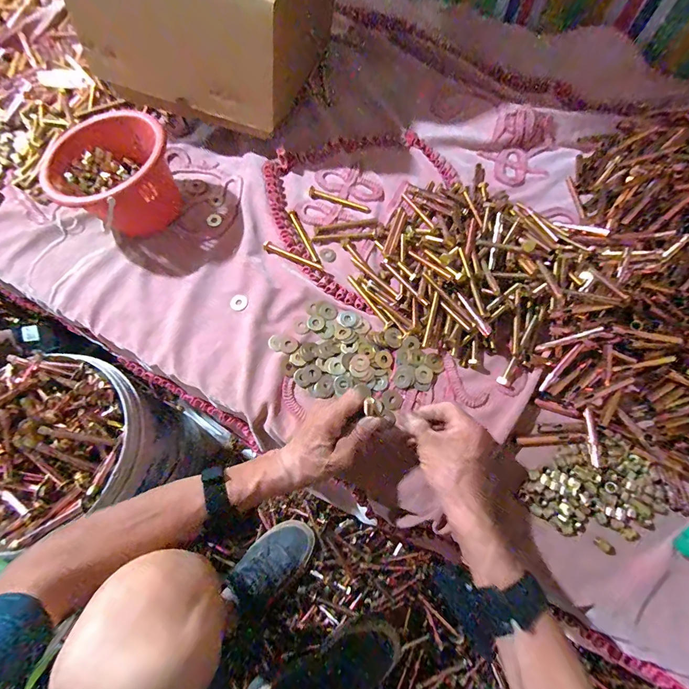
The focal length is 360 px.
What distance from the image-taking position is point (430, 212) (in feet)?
1.931

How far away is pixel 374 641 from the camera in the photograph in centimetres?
64.2

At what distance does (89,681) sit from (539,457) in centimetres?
47.6

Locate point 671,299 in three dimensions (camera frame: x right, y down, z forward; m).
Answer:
(0.435, -0.060, 0.473)

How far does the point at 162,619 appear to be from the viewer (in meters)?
0.256

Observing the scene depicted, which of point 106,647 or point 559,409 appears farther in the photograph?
point 559,409

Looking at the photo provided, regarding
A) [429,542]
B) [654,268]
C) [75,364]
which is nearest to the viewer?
[654,268]

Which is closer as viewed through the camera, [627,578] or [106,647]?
[106,647]

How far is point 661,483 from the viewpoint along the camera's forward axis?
442 millimetres

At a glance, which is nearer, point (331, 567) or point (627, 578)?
point (627, 578)

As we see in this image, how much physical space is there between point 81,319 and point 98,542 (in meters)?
0.350

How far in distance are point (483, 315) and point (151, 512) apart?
1.467 ft

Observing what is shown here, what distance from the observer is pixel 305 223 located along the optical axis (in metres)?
0.585

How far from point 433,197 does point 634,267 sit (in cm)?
30.3

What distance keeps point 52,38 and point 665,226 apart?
1.212m

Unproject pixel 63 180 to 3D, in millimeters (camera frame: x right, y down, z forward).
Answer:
(-414, -242, 524)

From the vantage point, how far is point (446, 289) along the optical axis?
0.514 metres

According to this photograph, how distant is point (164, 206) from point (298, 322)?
30.7 cm

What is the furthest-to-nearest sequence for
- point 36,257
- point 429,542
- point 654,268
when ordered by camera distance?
point 429,542 → point 36,257 → point 654,268

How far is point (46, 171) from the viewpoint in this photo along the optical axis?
20.14 inches

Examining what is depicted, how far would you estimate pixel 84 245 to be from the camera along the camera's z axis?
1.855 feet

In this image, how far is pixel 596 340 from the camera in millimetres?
472

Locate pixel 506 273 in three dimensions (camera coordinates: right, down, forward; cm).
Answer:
(23.4, -10.2, 51.6)
